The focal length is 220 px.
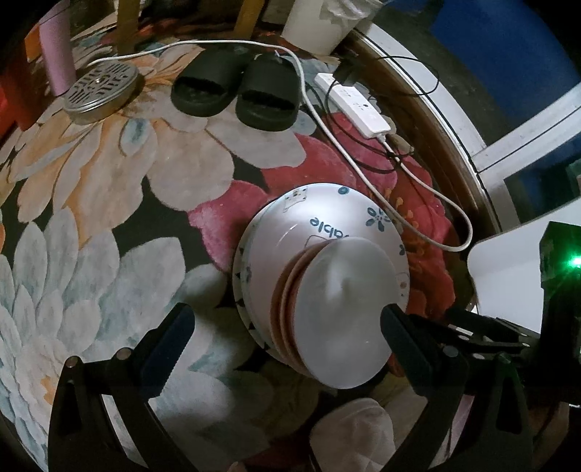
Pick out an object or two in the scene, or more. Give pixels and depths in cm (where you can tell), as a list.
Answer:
- round perforated metal lid (99,90)
- floral rug (108,225): 18.5 cm
- pink tumbler (56,54)

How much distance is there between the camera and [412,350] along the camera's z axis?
0.238ft

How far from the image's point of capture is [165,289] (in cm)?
19.4

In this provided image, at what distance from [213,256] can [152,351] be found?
0.523ft

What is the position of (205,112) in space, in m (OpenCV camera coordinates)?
(-0.118, -0.183, 0.260)

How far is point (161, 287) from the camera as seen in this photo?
19.3 cm

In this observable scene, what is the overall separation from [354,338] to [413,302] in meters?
0.213

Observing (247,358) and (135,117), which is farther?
(135,117)

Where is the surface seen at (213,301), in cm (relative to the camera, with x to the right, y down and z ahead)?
(-7.6, 5.9, 21.0)

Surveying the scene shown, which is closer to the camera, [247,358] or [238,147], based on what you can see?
[247,358]

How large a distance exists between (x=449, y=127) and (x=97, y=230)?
2.277ft

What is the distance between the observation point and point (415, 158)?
1.476 ft

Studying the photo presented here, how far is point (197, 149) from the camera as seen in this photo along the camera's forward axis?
250 mm

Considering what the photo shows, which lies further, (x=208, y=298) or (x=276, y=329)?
(x=208, y=298)

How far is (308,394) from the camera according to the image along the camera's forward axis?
0.663ft

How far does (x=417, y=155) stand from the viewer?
0.462m

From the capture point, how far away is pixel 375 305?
0.531 ft

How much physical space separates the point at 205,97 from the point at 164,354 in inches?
13.07
